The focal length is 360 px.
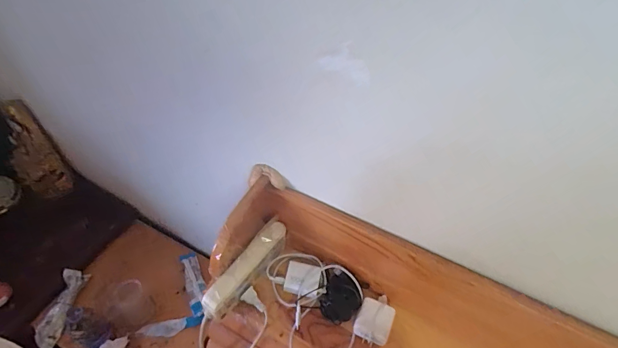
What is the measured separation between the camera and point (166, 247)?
1031 mm

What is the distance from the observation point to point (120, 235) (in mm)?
1071

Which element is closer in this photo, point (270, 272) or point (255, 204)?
point (255, 204)

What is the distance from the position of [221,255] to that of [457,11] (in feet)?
1.405

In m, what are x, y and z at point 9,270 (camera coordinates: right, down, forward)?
(-0.820, 0.265, 0.987)

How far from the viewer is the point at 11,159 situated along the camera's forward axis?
94.8 cm

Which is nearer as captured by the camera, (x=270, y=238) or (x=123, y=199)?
(x=270, y=238)

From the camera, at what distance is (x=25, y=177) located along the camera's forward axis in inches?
38.26

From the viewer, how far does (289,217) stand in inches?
23.76

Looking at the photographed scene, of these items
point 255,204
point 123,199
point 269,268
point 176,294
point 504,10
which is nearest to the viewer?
point 504,10

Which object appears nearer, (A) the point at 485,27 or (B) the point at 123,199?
(A) the point at 485,27

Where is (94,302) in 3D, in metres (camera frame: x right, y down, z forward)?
(-0.527, 0.315, 0.885)

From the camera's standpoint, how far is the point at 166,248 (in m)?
1.026

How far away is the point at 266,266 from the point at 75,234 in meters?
0.745

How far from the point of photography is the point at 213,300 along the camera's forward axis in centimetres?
52.9

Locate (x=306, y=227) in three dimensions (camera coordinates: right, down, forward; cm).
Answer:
(-0.3, 8.9, 59.8)

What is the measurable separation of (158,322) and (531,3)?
3.225 feet

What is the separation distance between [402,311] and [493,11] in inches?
17.81

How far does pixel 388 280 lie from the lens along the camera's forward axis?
0.588 m

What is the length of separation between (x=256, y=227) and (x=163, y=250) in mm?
574

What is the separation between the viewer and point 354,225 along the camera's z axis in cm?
53.3

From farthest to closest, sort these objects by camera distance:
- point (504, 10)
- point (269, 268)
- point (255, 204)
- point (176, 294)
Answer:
1. point (176, 294)
2. point (269, 268)
3. point (255, 204)
4. point (504, 10)

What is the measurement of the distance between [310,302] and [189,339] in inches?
19.14
